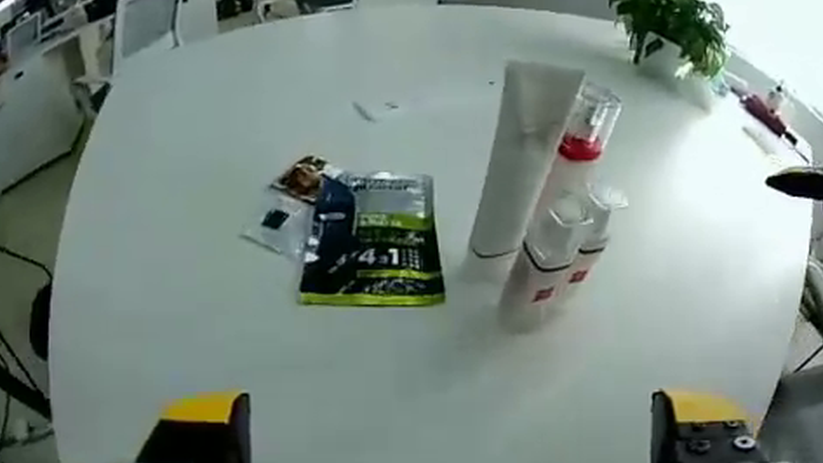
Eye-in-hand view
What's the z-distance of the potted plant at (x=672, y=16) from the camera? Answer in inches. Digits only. 28
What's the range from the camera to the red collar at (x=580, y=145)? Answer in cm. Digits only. 25
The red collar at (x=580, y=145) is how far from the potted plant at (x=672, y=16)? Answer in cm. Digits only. 83
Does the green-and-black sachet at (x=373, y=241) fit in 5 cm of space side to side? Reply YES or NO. NO
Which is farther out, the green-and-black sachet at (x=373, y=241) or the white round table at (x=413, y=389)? green-and-black sachet
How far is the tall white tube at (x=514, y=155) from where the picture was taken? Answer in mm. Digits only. 220
